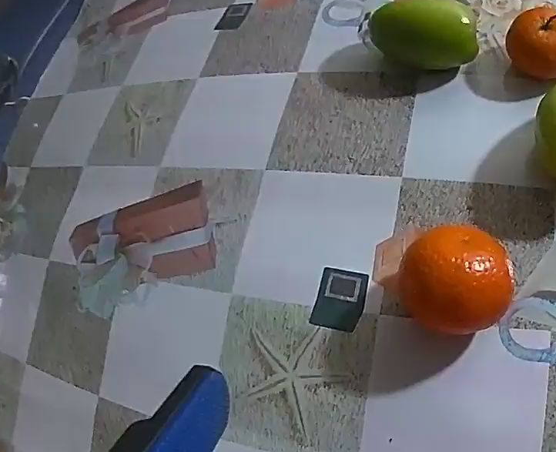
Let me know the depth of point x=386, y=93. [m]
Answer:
around 0.223 m
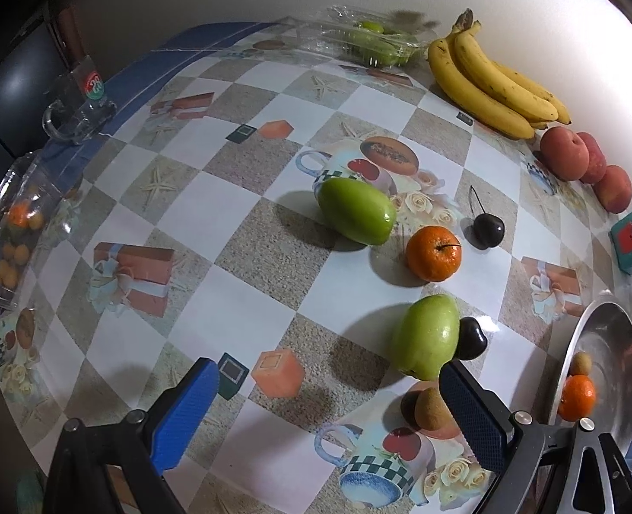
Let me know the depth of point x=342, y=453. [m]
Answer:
around 0.126 m
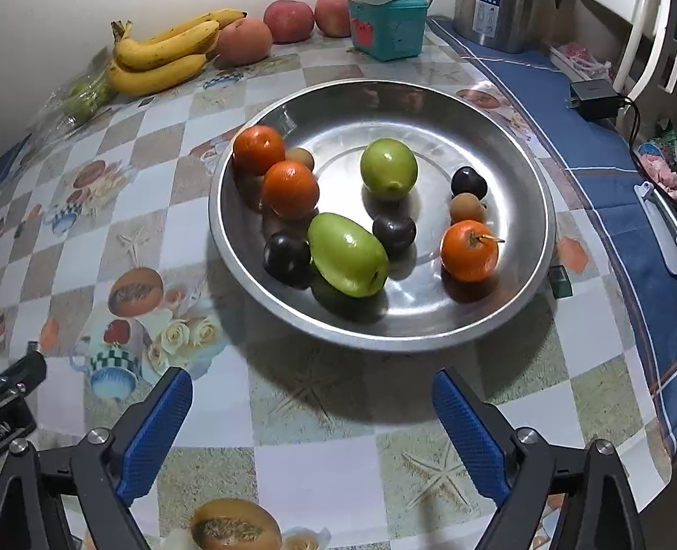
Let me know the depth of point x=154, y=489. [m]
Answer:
around 0.134 m
